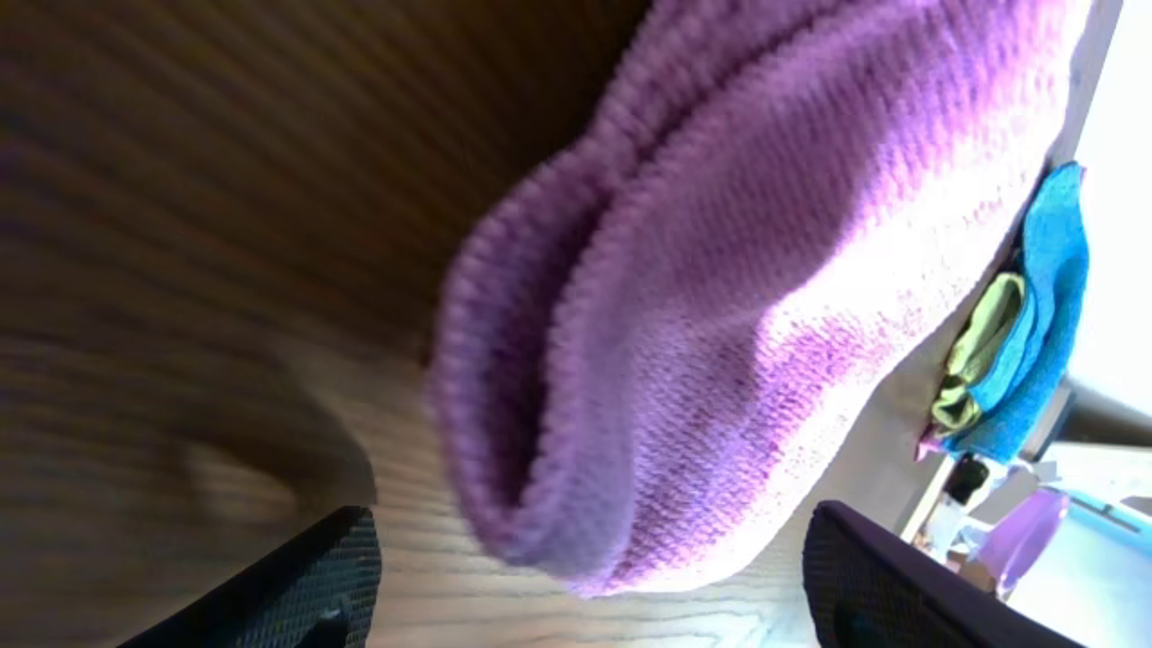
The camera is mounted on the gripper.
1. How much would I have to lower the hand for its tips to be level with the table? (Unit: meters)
0.030 m.
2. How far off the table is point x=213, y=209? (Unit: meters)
0.000 m.
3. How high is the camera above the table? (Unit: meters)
0.075 m.
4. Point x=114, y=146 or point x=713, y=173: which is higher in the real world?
Point x=713, y=173.
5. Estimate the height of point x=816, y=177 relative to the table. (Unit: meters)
0.039 m.
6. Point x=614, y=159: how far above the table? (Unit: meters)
0.024 m.
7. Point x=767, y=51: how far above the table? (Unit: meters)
0.031 m.
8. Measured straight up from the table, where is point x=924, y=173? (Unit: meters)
0.049 m.
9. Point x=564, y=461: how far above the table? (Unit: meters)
0.040 m.
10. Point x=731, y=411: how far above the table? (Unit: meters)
0.036 m.
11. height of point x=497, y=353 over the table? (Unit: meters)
0.029 m.
